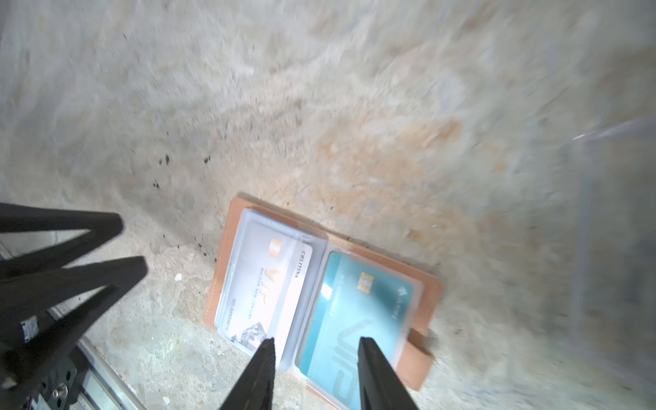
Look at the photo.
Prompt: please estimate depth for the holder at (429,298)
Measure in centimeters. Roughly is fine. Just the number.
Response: 15

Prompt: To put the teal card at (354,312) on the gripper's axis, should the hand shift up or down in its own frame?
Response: down

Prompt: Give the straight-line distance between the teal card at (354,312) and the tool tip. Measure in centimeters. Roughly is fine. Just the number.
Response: 6

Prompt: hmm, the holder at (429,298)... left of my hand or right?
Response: right

